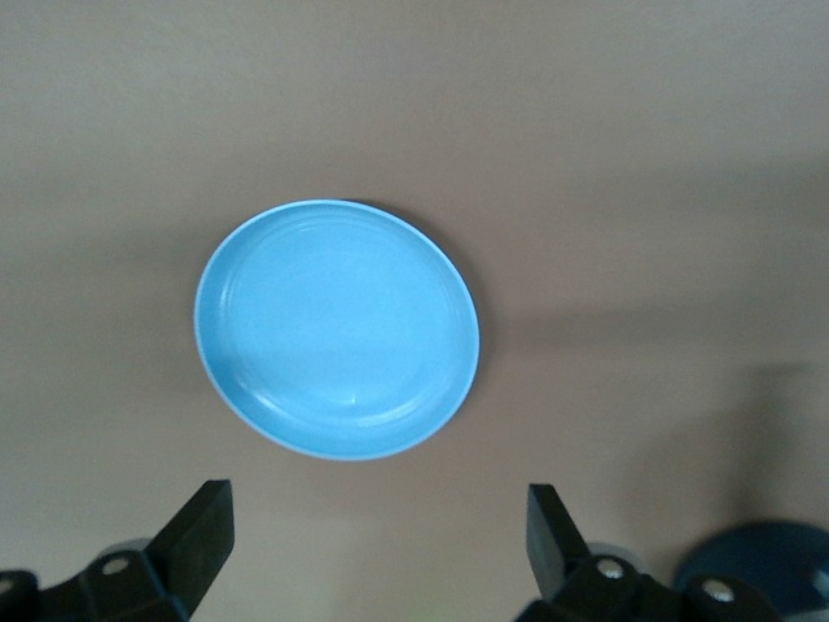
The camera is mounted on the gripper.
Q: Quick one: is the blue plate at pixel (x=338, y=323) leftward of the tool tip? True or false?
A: True.
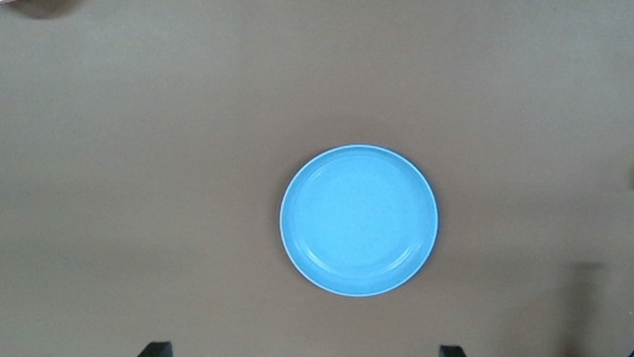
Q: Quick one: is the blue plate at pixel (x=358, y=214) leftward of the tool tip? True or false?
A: False.
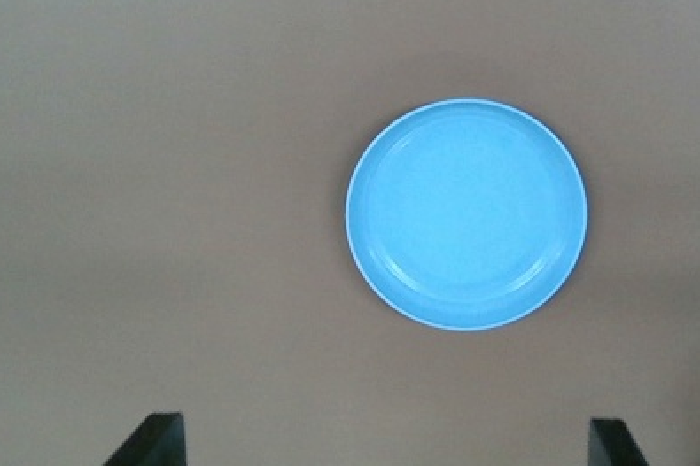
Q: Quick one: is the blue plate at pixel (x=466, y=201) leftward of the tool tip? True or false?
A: False.
